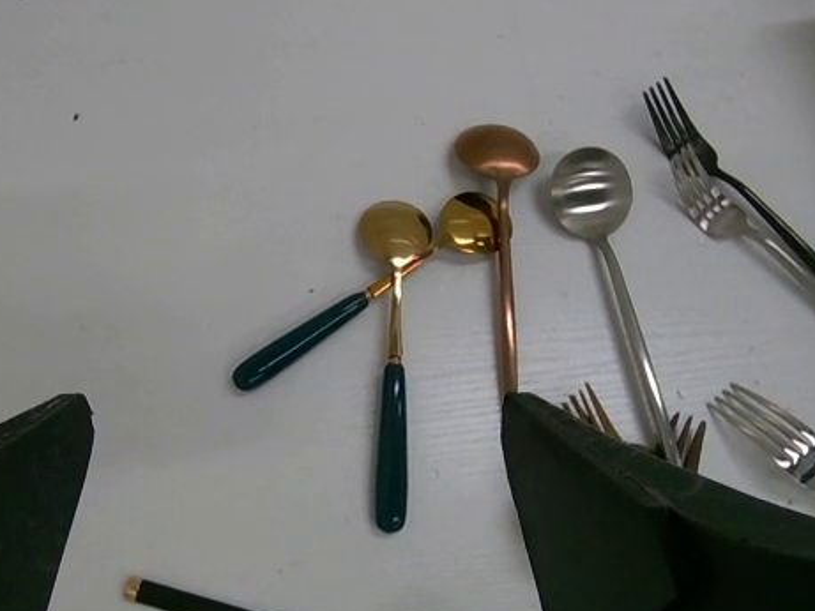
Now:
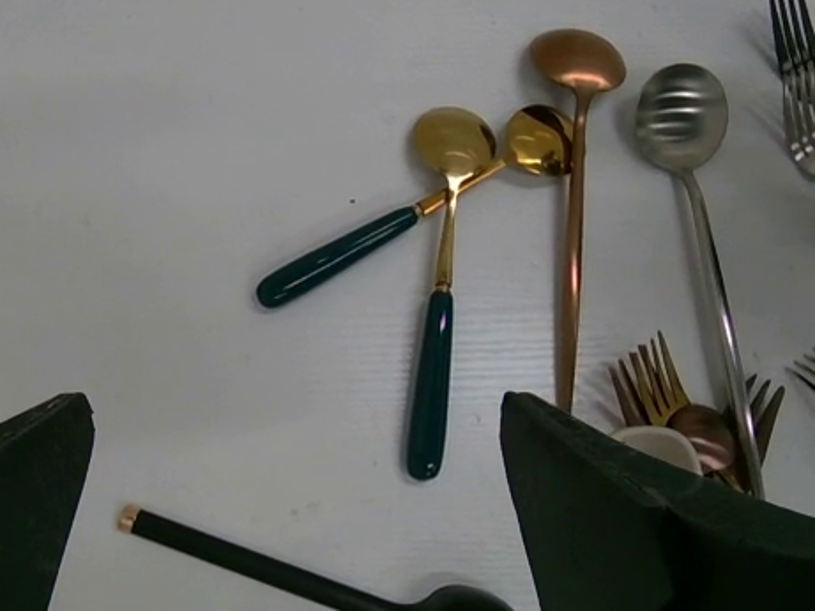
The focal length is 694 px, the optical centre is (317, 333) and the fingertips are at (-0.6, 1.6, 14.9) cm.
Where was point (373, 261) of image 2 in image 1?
[332, 342]
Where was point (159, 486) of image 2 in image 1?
[158, 557]
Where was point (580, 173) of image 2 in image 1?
[508, 249]
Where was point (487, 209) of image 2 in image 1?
[428, 287]
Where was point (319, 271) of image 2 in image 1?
[286, 354]
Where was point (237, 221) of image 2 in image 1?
[212, 316]
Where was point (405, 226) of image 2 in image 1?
[358, 309]
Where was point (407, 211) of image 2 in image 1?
[359, 295]
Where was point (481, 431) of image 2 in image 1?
[440, 484]
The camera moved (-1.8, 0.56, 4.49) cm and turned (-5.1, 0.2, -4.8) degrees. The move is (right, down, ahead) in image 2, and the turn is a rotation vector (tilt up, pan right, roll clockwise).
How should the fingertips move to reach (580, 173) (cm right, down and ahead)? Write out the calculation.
Same point in image 1: (508, 249)
Lens distortion: small
Without the rotation = (508, 249) rotated by (5.1, -0.2, 4.8) degrees = (517, 202)
Parallax in x = 517 - 580 = -63 px
Pixels from centre = 517 - 317 = 200 px
Depth = (focal length · move right - pixels from centre · move ahead) / parallax = (694 · (-1.8) - 200 · 4.49) / (-63) = (-1249.2 - 898) / (-63) = -2147.2 / (-63) = 34.1 cm
Right of the camera = (x - centre x) · depth / focal length = (580 - 317) · 34.1 / 694 = 12.9 cm
Down from the camera = (y - centre y) · depth / focal length = (173 - 333) · 34.1 / 694 = -7.9 cm
From the fingertips = (right, down, depth) - fingertips = (12.9, -7.9, 34.1) - (-0.6, 1.6, 14.9) = (13.5, -9.5, 19.2) cm
Between the fingers? no
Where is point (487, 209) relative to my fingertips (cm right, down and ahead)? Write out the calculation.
Same point in image 1: (428, 287)
Lens distortion: small
Without the rotation = (428, 287) rotated by (5.1, -0.2, 4.8) degrees = (433, 234)
Parallax in x = 433 - 487 = -54 px
Pixels from centre = 433 - 317 = 116 px
Depth = (focal length · move right - pixels from centre · move ahead) / parallax = (694 · (-1.8) - 116 · 4.49) / (-54) = (-1249.2 - 520.84) / (-54) = -1770.04 / (-54) = 32.8 cm
Right of the camera = (x - centre x) · depth / focal length = (487 - 317) · 32.8 / 694 = 8.0 cm
Down from the camera = (y - centre y) · depth / focal length = (209 - 333) · 32.8 / 694 = -5.9 cm
From the fingertips = (right, down, depth) - fingertips = (8.0, -5.9, 32.8) - (-0.6, 1.6, 14.9) = (8.6, -7.5, 17.9) cm
Between the fingers? no
